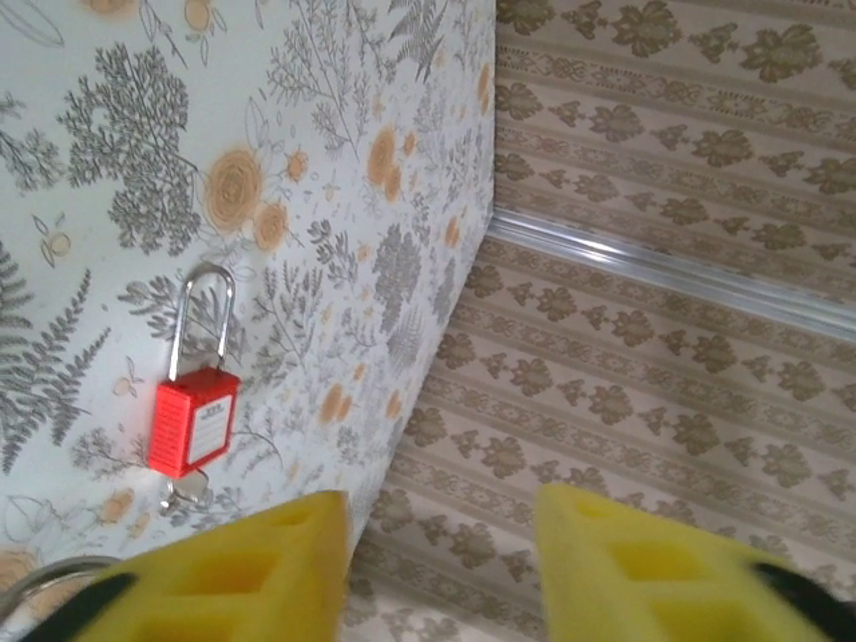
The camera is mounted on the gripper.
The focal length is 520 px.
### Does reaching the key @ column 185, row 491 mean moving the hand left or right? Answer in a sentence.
To bring the tool in line with the key @ column 185, row 491, nudge it left.

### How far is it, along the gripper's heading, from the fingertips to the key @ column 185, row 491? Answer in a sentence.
Measured along the approach axis, the fingertips are short of the key @ column 185, row 491 by 13.8cm.

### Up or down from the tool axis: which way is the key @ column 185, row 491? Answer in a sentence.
To aim directly at the key @ column 185, row 491, the end effector must shift, in its own frame, down.

